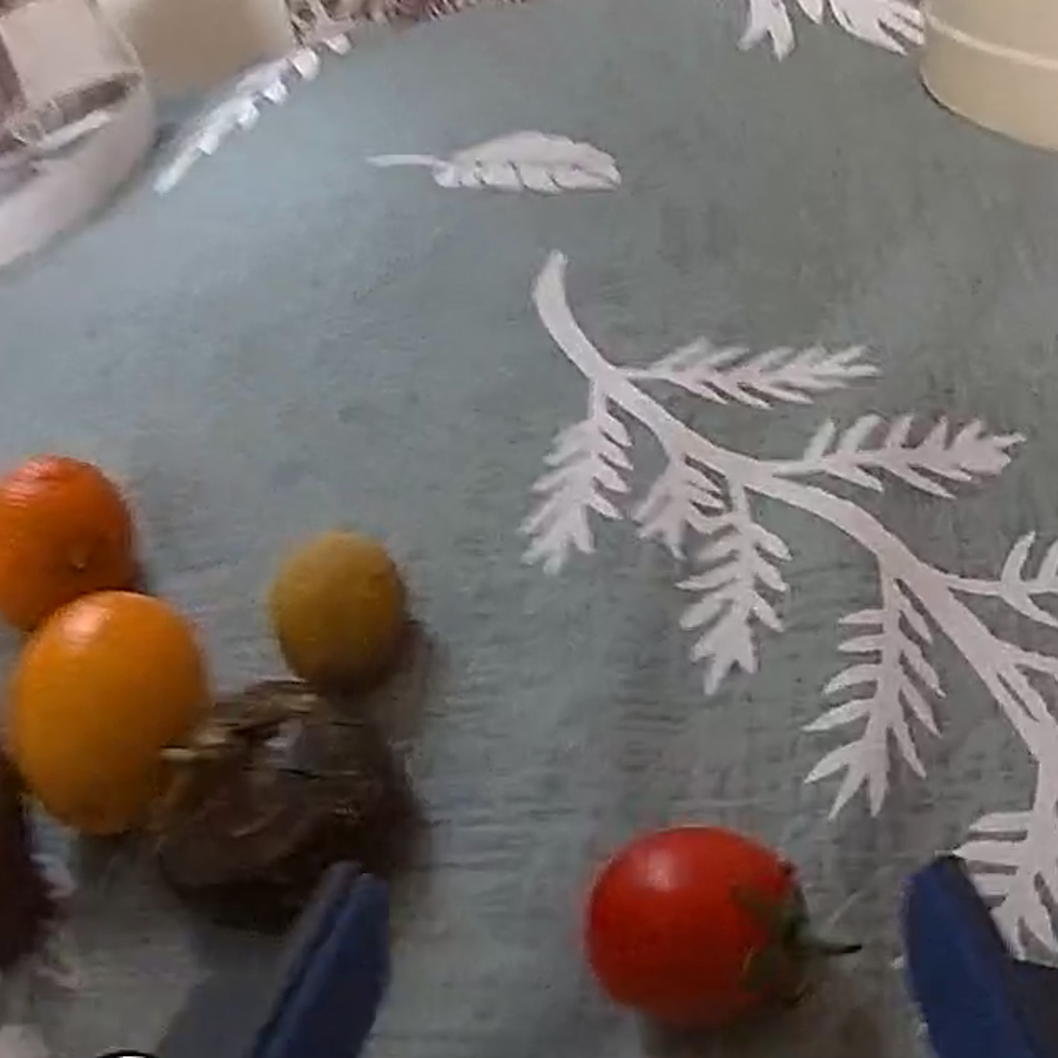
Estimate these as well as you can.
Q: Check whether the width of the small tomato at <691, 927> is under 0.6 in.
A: No
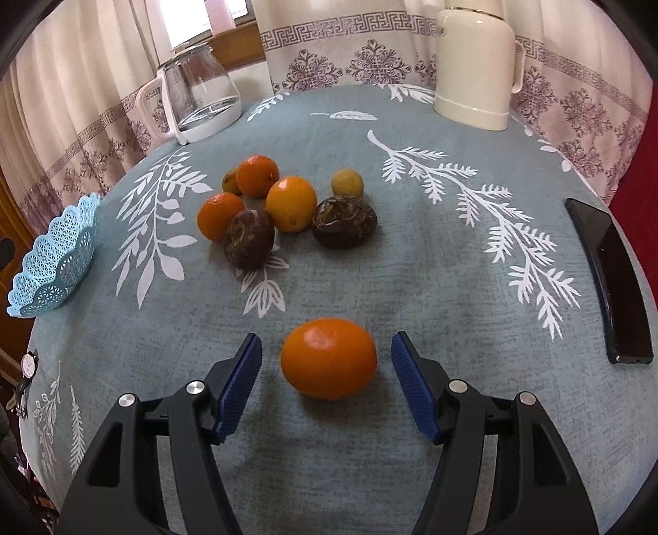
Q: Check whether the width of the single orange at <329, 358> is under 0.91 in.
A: No
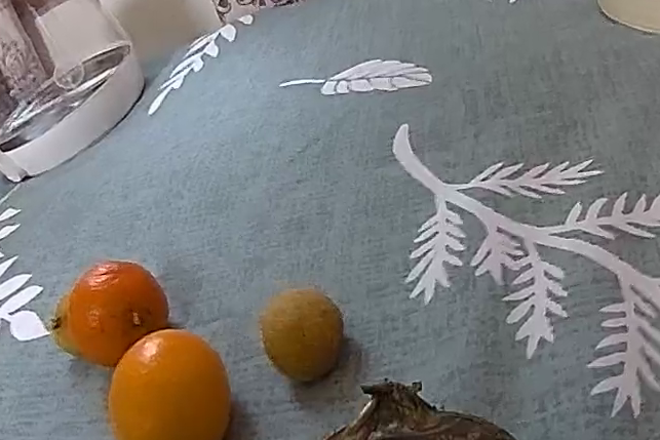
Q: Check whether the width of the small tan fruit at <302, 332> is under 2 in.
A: Yes
